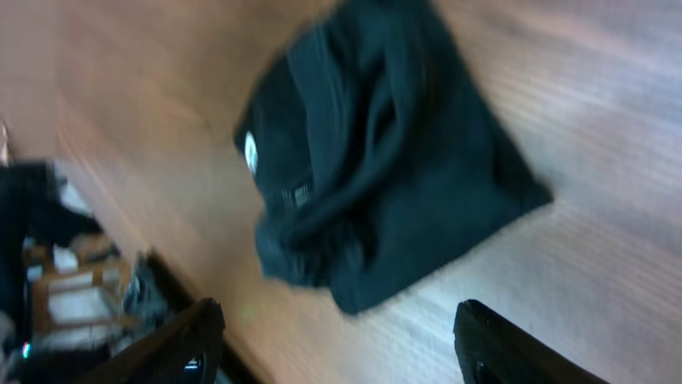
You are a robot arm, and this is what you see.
The spot at <122, 243> lies at roughly 51 cm from the camera.
The spot at <201, 148> appears at a camera distance of 37 cm.
The camera sees the spot at <640, 239> at a depth of 16 cm.
The distance between the lens and the spot at <156, 194> is 44 cm.
